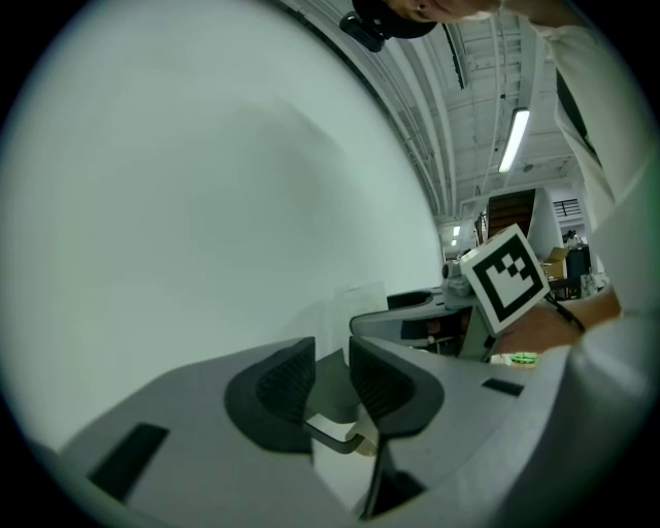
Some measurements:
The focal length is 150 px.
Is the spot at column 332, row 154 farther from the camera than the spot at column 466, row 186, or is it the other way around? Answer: The spot at column 466, row 186
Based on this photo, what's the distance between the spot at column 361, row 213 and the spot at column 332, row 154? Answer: 14.9 cm
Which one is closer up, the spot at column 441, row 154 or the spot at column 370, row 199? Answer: The spot at column 370, row 199
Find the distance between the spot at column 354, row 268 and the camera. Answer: 29.6 cm
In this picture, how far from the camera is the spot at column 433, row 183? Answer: 199.5 cm
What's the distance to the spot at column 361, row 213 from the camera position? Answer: 35.1 cm
